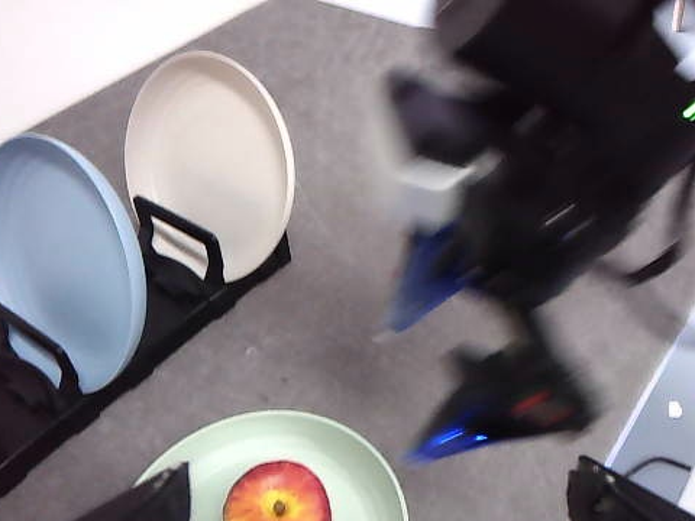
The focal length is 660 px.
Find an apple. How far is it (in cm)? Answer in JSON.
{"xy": [277, 507], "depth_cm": 41.6}
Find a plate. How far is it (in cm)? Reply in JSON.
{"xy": [209, 155], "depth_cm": 60.9}
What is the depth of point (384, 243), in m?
0.660
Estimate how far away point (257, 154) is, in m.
0.582
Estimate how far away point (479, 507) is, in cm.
47.4
